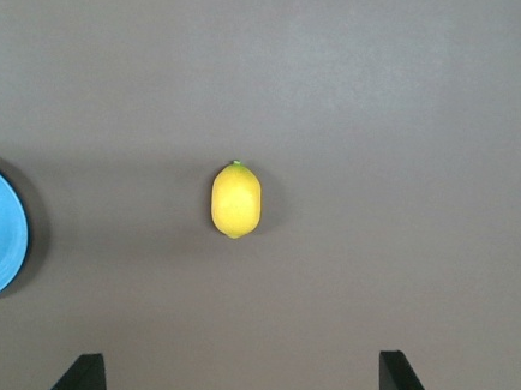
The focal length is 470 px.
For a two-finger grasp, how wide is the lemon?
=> 57 millimetres
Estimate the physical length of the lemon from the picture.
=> 91 millimetres
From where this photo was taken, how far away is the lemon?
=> 531 millimetres
